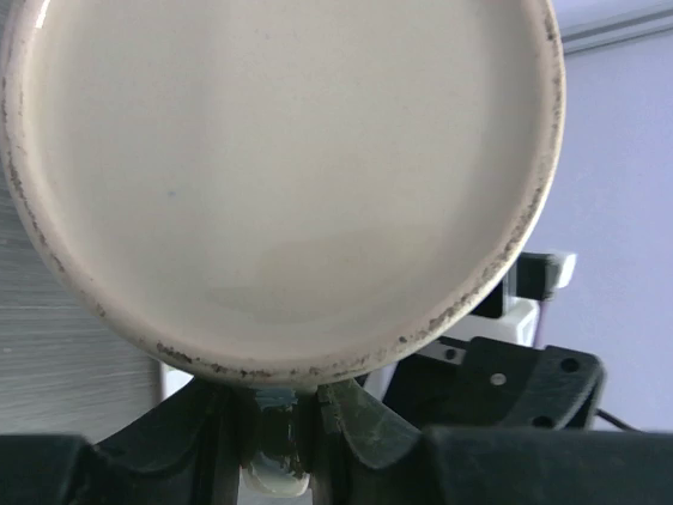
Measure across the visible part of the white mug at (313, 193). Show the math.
Actual size ≈ 9.7 cm
Edges: (12, 193), (546, 193)
Size in pixels = 546 − 12 = 534 px
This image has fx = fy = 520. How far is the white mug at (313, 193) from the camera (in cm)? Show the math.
Distance = focal length × actual size ÷ size in pixels = 520 × 9.7 ÷ 534 = 9.4 cm
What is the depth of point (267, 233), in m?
0.098
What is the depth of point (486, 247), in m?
0.093
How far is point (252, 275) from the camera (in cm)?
9.7
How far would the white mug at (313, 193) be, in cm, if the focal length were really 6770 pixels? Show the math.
Distance = focal length × actual size ÷ size in pixels = 6770 × 9.7 ÷ 534 = 123.0 cm
